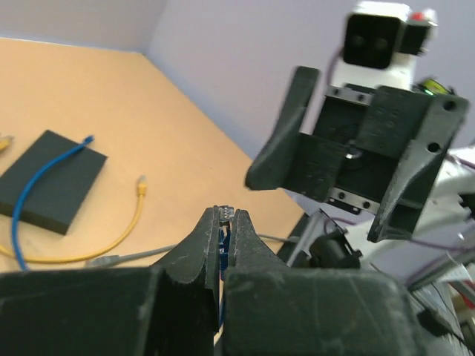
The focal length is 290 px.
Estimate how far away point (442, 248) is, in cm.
70.8
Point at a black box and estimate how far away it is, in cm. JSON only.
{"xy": [52, 178], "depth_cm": 39.9}
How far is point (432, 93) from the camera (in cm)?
25.3
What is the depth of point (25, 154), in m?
0.400
